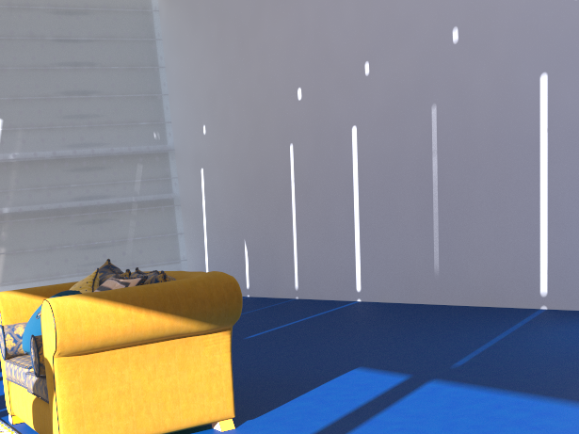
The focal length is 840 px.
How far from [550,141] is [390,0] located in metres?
2.77

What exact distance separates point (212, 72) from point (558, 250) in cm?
733

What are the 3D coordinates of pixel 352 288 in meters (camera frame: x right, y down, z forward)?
(0.79, 0.90, 10.51)

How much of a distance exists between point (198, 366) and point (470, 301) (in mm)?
4919

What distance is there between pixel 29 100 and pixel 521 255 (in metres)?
8.98

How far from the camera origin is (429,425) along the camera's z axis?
4085 millimetres

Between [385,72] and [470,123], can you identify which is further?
[385,72]

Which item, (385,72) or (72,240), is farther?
(72,240)

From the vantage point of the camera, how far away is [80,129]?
46.4 ft

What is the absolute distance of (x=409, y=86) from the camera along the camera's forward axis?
362 inches

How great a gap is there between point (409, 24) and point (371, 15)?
703mm

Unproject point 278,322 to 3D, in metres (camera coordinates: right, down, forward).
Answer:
(-0.12, 1.15, 9.13)

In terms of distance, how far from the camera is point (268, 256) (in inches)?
485

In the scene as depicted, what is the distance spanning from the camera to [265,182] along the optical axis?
12.2 meters

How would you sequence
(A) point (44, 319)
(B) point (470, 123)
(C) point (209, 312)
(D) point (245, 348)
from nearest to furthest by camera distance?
(A) point (44, 319), (C) point (209, 312), (D) point (245, 348), (B) point (470, 123)

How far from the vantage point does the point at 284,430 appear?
431cm

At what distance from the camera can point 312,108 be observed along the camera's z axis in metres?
10.9

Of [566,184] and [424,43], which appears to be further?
[424,43]

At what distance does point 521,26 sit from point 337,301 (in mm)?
4354

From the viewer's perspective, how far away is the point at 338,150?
34.4 feet

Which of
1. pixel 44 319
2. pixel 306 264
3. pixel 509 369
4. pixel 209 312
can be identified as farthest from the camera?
pixel 306 264

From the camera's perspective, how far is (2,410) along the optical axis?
5.72 metres

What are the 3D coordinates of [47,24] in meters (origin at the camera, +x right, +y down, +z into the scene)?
(-4.07, -3.23, 13.98)
